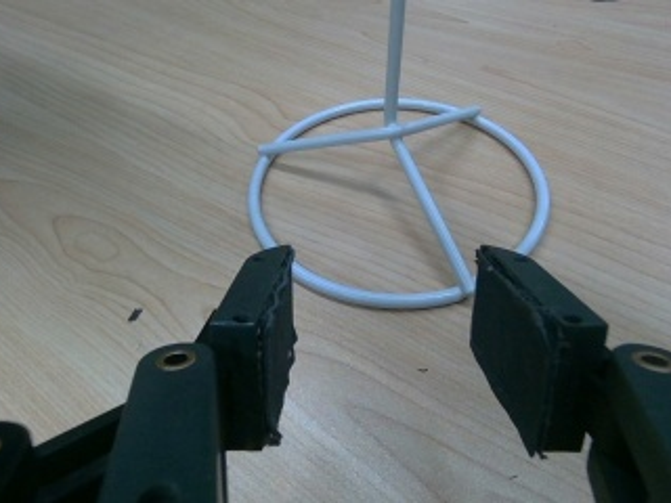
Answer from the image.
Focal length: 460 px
Input: What depth would a depth sensor at the camera report for the surface at x=558, y=447 (mm)?
Output: Approximately 74 mm.
Input: What depth would a depth sensor at the camera report for the surface at x=529, y=346 (mm)?
Output: Approximately 77 mm.
Input: What depth would a depth sensor at the camera report for the surface at x=554, y=143 (mm)?
Output: Approximately 226 mm.
Input: What depth would a depth sensor at the camera report for the surface at x=418, y=269 (mm)?
Output: Approximately 181 mm.
Input: What depth would a depth sensor at the camera report for the surface at x=395, y=376 (mm)?
Output: Approximately 153 mm.
